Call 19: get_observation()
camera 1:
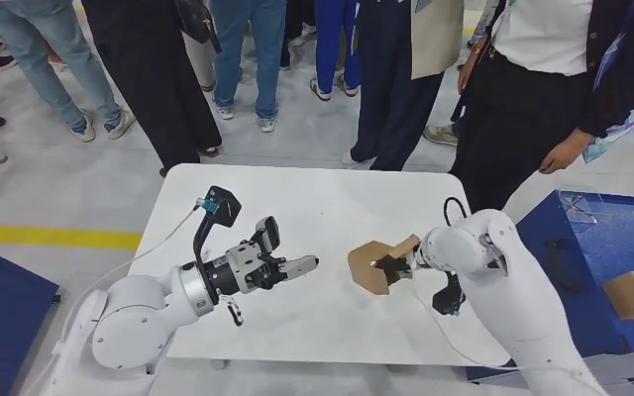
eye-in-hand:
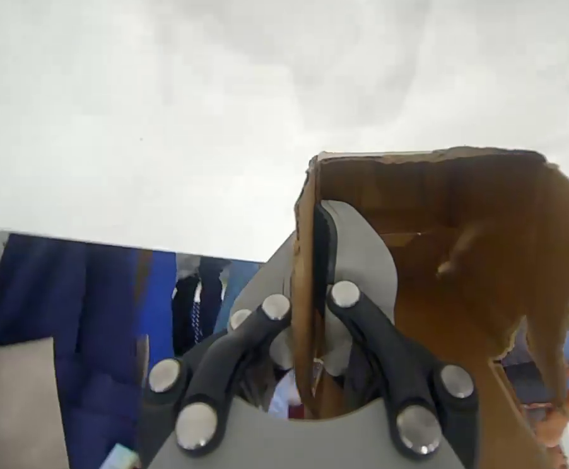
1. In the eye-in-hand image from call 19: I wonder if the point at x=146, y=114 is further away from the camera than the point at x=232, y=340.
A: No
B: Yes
B
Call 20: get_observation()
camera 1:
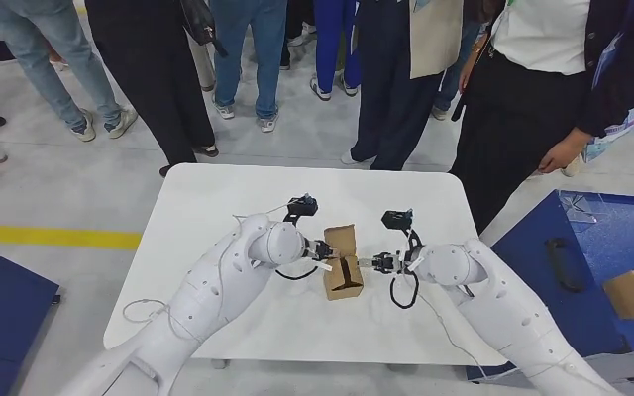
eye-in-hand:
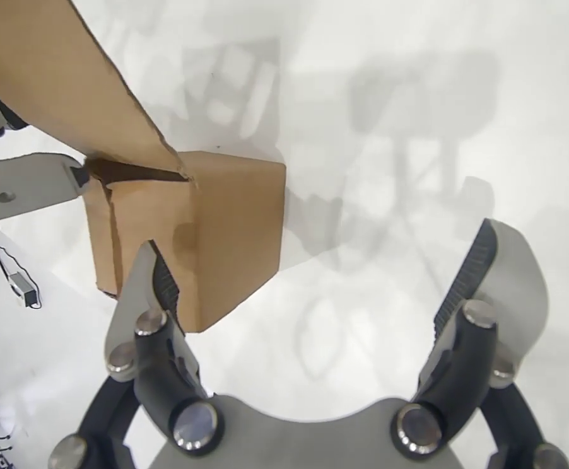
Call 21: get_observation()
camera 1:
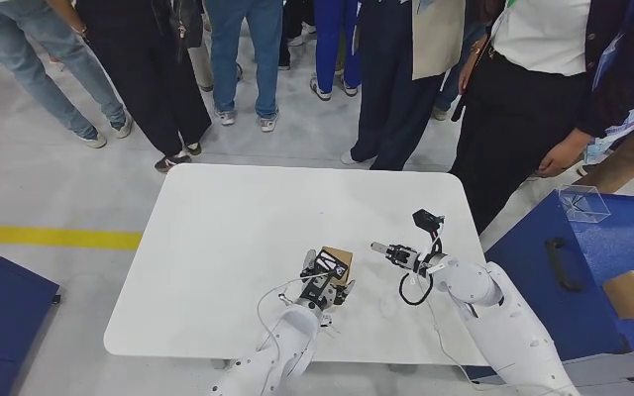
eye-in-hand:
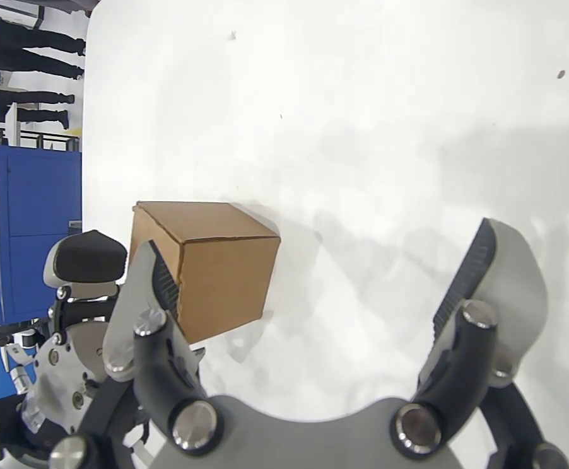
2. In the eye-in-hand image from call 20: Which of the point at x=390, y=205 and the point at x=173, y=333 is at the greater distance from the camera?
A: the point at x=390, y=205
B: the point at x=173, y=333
A
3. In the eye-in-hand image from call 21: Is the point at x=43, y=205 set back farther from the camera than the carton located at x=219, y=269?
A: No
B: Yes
B
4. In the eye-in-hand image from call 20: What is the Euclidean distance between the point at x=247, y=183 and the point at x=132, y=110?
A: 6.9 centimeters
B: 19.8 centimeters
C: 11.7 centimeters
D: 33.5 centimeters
A
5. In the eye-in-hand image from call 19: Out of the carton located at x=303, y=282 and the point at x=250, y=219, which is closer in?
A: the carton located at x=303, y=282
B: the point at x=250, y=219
A
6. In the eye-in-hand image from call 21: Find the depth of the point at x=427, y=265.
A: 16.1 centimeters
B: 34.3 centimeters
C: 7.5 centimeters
A
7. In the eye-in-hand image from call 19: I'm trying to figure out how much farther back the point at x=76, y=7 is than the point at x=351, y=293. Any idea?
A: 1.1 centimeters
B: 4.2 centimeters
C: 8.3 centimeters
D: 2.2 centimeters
C
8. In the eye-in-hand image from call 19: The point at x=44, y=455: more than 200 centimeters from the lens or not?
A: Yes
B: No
B
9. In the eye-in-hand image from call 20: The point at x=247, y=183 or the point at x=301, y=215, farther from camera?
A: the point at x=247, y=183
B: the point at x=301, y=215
B
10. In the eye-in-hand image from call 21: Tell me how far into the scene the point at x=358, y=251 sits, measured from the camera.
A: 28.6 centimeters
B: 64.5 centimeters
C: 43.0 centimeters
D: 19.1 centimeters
D
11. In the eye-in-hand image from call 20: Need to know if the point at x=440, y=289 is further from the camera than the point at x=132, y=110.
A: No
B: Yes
B
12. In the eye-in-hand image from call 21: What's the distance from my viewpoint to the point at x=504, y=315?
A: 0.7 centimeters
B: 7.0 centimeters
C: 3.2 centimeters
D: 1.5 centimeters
B
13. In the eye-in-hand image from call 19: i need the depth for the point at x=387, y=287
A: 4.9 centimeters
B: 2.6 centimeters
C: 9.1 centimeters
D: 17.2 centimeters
C
